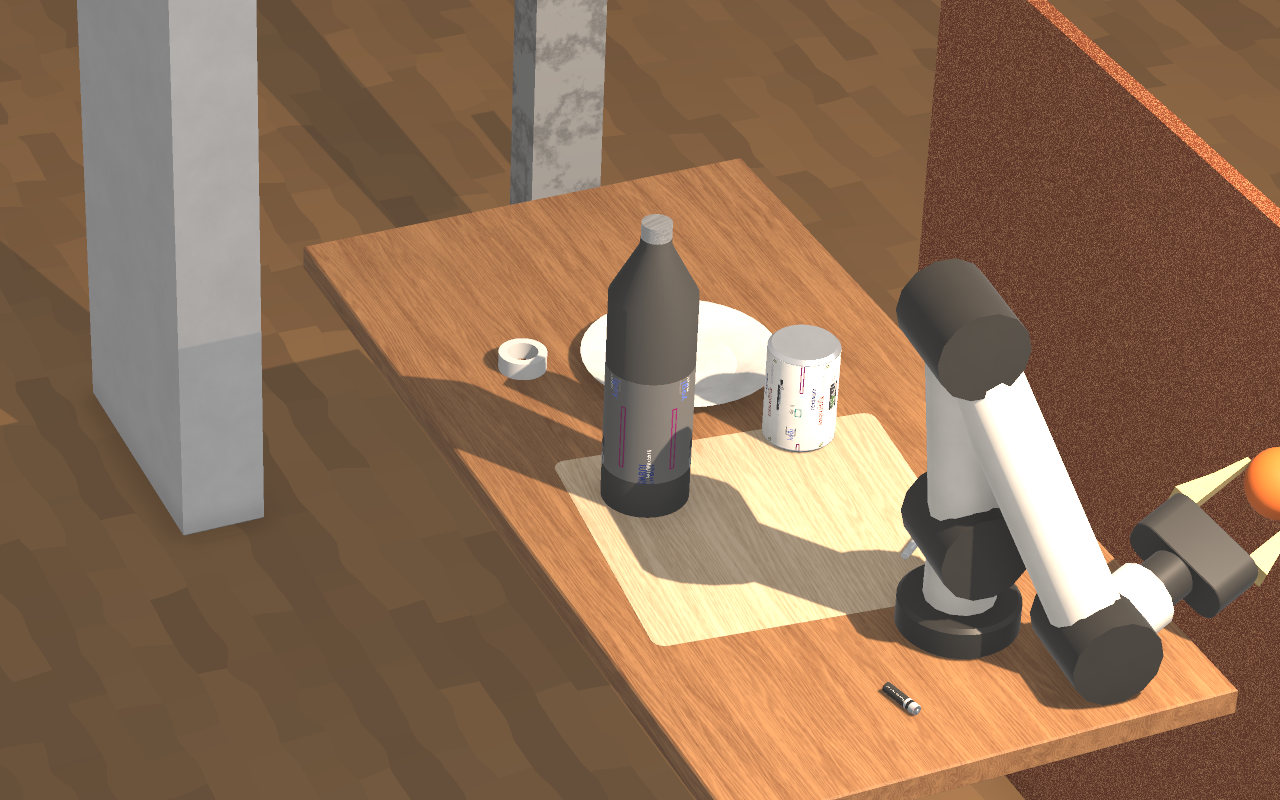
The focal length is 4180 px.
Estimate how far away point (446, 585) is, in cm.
524.7
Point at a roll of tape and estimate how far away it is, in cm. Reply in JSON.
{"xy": [523, 351], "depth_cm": 432.0}
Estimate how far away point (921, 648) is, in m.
3.924
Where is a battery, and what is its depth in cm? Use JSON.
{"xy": [901, 698], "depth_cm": 385.2}
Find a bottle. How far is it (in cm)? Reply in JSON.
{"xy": [650, 378], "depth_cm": 400.4}
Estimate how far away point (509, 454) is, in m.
4.177
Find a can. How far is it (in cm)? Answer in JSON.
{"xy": [801, 388], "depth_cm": 415.2}
